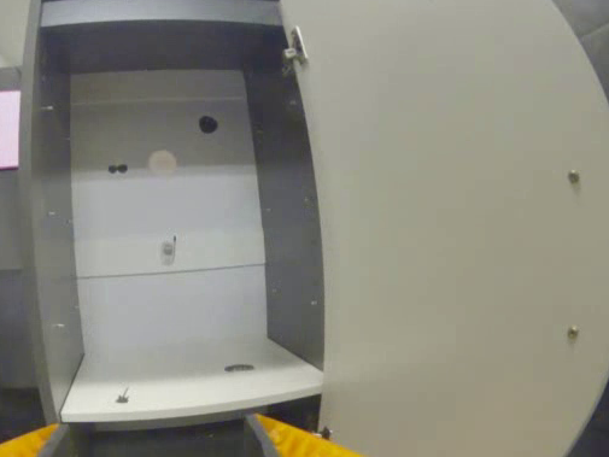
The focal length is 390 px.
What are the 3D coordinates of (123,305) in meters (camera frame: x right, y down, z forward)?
(-0.325, 0.167, 0.641)

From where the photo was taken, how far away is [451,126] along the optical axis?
30.7cm

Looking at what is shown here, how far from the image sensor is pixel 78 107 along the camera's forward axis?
0.62 meters

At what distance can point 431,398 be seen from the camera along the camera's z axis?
0.33 meters

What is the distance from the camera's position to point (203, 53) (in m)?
0.64

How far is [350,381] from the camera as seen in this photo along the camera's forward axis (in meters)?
0.45

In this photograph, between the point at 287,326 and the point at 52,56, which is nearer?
the point at 52,56

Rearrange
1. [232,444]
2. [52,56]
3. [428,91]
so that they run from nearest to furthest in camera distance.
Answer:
1. [428,91]
2. [52,56]
3. [232,444]

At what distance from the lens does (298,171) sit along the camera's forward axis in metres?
0.59

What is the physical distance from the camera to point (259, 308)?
76.2cm

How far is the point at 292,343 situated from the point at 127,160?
0.49 metres

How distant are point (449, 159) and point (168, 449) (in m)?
0.69

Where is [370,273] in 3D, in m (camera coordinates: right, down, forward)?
(0.076, 0.054, 0.426)

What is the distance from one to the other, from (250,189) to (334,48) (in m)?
0.40

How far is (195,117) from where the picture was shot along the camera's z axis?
726 millimetres

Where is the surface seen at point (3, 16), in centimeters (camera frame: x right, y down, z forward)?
(-196.1, -183.5, 175.0)

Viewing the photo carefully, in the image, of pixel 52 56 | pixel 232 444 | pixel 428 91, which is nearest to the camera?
pixel 428 91

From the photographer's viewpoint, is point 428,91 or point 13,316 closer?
point 428,91

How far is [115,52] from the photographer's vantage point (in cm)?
55.5

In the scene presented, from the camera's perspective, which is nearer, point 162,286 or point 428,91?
point 428,91

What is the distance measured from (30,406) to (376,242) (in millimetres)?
1062

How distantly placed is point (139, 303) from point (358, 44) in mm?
603
